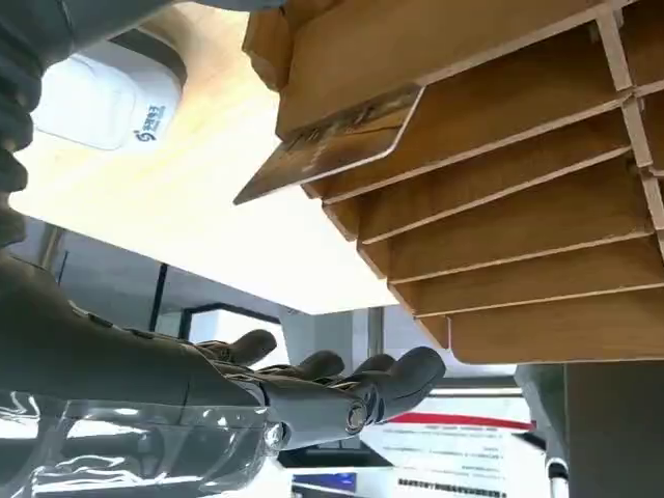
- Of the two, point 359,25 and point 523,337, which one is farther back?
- point 523,337
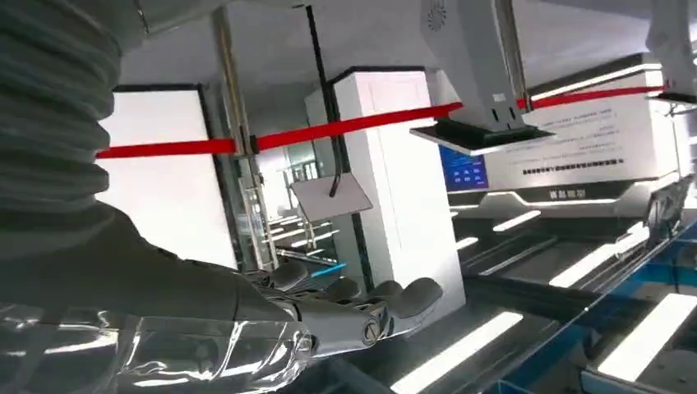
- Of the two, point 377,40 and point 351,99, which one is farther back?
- point 351,99
